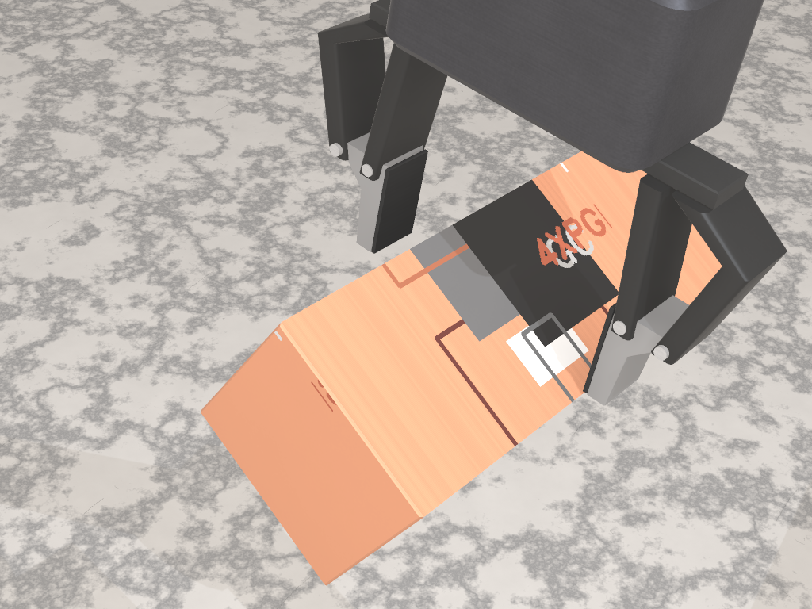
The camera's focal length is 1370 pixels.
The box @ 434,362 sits 0.420m from the camera.
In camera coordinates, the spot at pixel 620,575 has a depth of 1.427m.
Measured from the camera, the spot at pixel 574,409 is 1.635m away.
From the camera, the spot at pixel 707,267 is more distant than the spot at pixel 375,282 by 0.081m.
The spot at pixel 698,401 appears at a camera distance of 1.658m.
